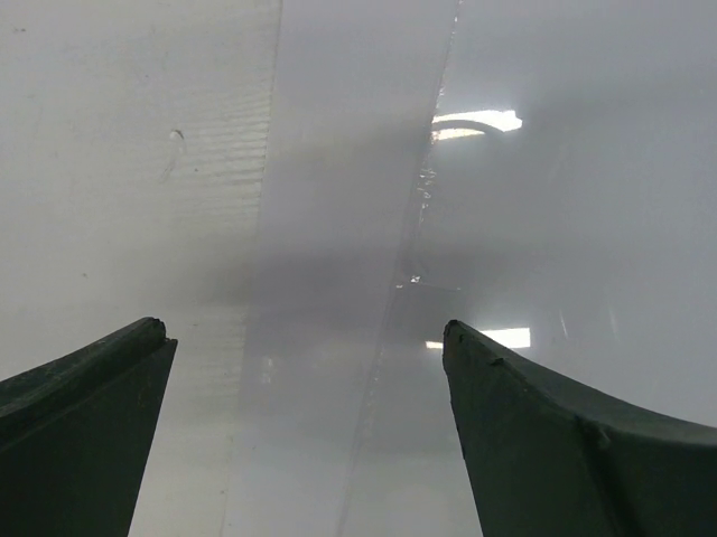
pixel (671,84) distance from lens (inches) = 7.3
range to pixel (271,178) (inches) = 7.5
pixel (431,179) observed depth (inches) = 7.5
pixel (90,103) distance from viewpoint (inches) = 7.3
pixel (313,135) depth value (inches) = 7.4
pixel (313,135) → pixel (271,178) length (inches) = 0.9
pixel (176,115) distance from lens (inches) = 7.3
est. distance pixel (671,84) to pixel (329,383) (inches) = 6.8
